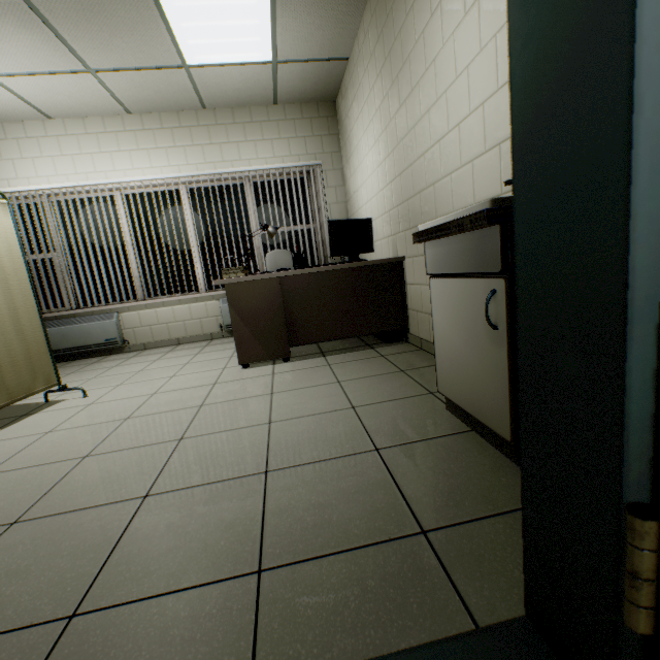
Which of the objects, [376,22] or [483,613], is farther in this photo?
[376,22]

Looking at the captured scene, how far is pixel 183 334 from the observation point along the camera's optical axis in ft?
16.9

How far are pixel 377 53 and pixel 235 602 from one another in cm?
405

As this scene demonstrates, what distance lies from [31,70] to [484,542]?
553 cm

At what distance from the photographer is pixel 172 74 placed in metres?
3.85

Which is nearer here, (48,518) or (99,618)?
(99,618)

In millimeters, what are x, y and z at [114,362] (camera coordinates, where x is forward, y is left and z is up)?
(4383, 2856, -431)

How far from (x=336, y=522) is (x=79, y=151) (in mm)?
5819

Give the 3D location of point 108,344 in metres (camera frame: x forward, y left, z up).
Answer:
(4.88, 3.27, -0.22)

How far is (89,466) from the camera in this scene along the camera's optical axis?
1689 mm

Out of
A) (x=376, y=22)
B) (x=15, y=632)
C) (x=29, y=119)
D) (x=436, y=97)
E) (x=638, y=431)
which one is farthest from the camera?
(x=29, y=119)

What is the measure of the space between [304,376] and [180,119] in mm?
4358

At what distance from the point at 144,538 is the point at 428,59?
3088mm

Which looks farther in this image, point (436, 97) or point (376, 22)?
point (376, 22)

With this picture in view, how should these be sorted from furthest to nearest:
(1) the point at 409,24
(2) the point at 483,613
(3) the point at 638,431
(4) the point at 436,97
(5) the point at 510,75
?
(1) the point at 409,24 > (4) the point at 436,97 > (2) the point at 483,613 > (5) the point at 510,75 > (3) the point at 638,431

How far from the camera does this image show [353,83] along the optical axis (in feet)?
13.0

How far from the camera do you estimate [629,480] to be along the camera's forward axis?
0.45 m

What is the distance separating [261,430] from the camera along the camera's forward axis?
1.84m

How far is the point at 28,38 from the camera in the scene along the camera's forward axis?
307 cm

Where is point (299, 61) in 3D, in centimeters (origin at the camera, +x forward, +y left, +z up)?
(393, 36, 320)

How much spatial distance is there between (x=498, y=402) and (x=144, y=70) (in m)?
4.87

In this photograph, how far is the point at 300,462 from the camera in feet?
4.85

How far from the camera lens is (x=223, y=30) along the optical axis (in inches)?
129
